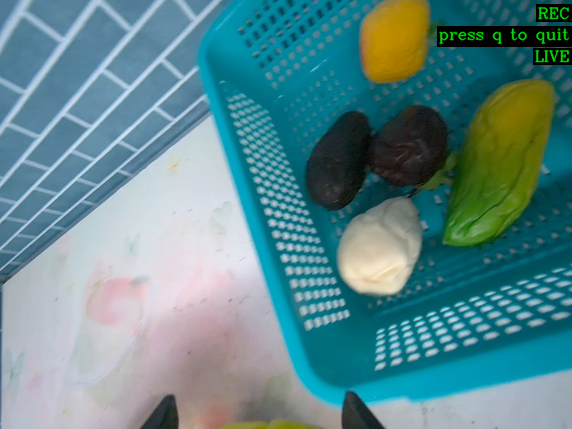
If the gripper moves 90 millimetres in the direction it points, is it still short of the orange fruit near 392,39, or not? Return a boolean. True
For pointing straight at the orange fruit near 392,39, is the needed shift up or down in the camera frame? Up.
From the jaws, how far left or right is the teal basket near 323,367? Right 50 millimetres.
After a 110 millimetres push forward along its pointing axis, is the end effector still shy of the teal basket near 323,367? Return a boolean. False
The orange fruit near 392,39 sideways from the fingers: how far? Right 123 millimetres.
